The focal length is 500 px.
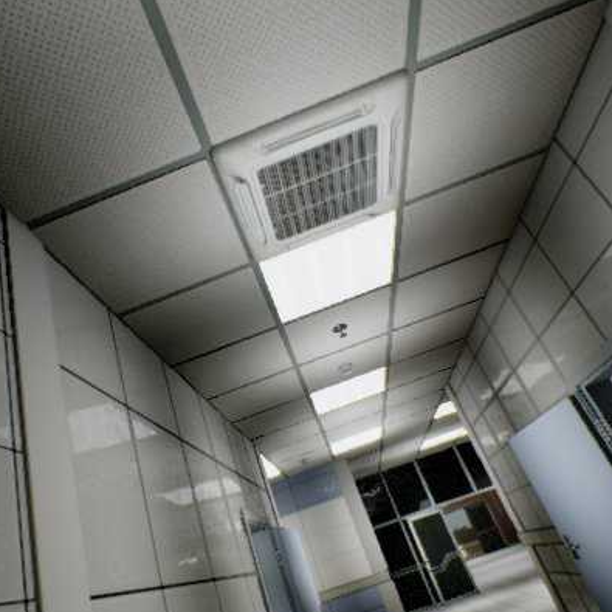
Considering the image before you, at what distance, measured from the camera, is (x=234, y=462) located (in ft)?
17.3

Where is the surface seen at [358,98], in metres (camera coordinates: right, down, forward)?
(0.23, -0.95, 2.41)

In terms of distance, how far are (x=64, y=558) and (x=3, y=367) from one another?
28.6 inches

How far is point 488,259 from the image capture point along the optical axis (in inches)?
175

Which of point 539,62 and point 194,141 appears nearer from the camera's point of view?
point 194,141

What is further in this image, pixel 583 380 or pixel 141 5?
pixel 583 380

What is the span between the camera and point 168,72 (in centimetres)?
198

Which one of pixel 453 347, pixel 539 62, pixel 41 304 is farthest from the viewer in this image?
pixel 453 347

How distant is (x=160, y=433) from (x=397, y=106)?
241cm

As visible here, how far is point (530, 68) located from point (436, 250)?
1.48 meters

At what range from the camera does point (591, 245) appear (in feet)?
11.0

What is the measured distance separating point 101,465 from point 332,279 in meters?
2.18

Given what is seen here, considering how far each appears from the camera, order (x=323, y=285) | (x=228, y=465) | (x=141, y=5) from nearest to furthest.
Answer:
1. (x=141, y=5)
2. (x=323, y=285)
3. (x=228, y=465)

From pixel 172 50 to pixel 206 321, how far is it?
2077 millimetres

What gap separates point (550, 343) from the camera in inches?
168

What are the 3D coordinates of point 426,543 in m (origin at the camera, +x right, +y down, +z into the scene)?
(2.83, 5.68, 11.84)

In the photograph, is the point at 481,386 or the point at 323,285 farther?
the point at 481,386

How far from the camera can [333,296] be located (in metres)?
4.05

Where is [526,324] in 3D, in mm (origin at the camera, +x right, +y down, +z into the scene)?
(1888, 183, 4561)

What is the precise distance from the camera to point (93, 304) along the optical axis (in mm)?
2909

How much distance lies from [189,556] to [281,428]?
3.94m

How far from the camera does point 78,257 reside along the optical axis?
2630 mm

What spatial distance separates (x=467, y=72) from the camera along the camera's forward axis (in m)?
2.58
